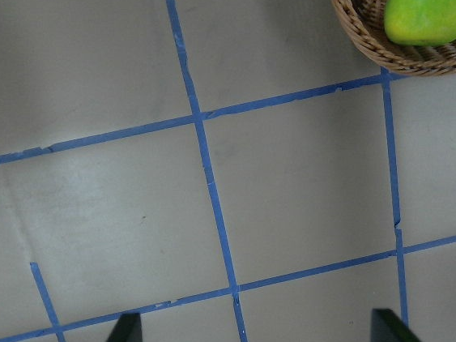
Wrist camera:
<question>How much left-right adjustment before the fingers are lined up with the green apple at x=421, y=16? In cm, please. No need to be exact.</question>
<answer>Right by 18 centimeters.</answer>
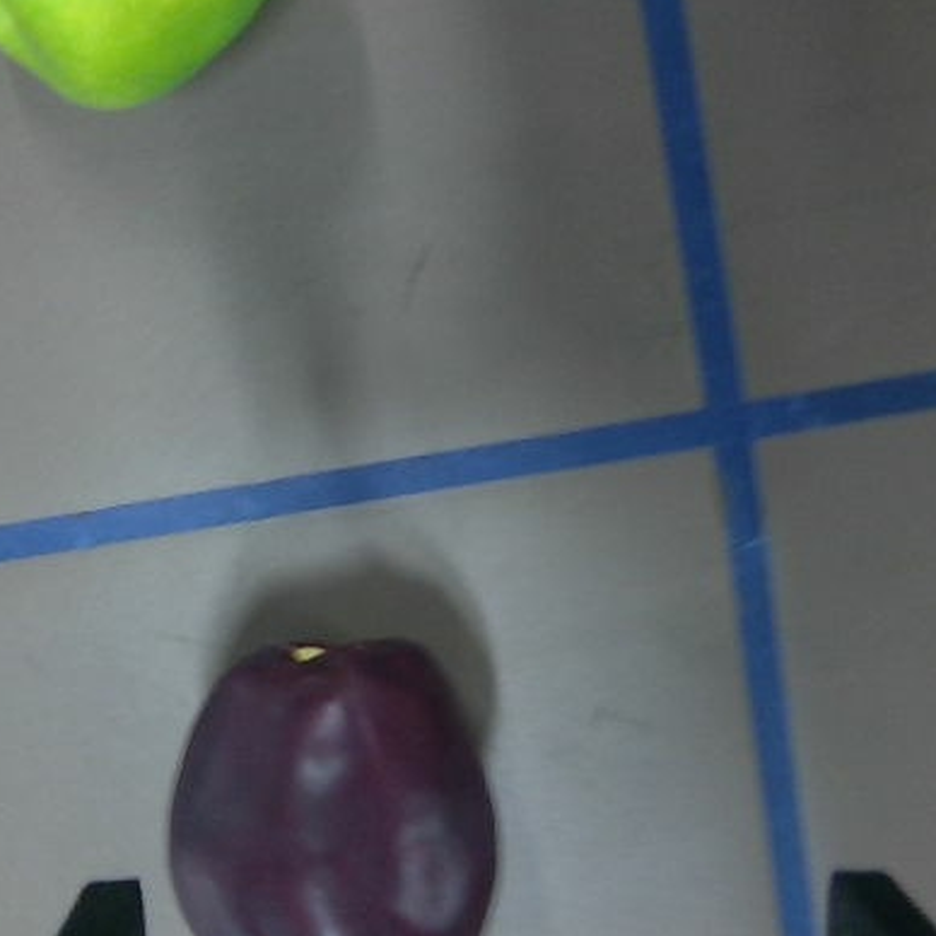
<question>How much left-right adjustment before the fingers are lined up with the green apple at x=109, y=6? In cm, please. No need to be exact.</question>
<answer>Left by 7 centimeters.</answer>
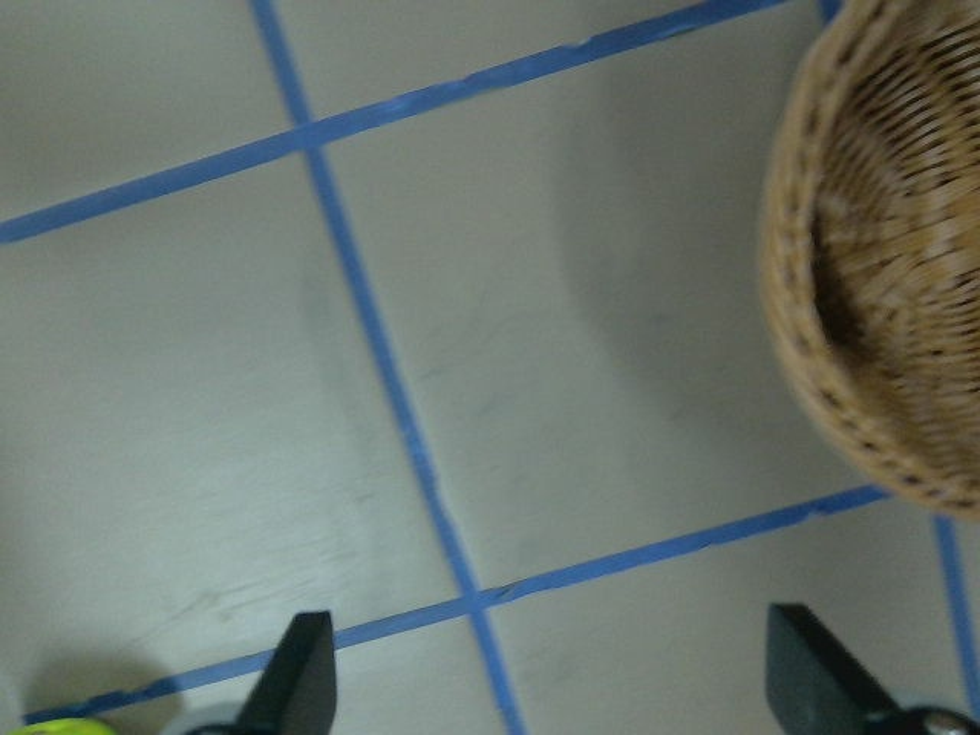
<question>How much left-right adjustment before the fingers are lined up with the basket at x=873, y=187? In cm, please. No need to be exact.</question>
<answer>Right by 15 centimeters.</answer>
